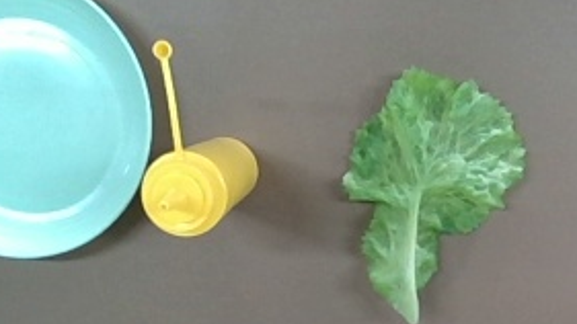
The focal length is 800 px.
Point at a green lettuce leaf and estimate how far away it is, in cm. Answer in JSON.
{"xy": [436, 163], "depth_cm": 55.2}
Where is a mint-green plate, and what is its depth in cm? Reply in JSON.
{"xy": [7, 91], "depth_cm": 56.3}
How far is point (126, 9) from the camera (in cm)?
55.3
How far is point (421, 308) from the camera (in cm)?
59.4
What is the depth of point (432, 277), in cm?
58.8
